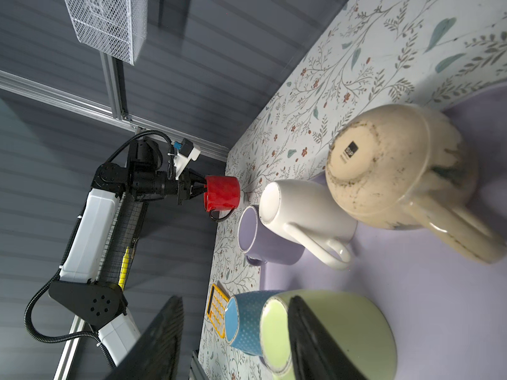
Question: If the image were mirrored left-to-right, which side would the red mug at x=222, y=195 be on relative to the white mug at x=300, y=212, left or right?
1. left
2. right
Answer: 2. right

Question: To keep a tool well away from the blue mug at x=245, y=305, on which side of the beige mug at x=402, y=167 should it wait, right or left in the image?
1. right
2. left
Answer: 1. right

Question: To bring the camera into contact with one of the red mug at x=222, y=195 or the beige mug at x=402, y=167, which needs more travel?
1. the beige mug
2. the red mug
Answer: 2. the red mug

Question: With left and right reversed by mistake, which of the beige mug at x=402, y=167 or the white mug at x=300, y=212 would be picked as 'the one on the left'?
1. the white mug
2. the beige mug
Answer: 2. the beige mug

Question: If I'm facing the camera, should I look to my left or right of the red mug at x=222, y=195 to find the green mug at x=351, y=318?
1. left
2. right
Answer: 1. left

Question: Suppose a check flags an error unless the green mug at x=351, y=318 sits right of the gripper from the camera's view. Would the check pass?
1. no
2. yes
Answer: 2. yes

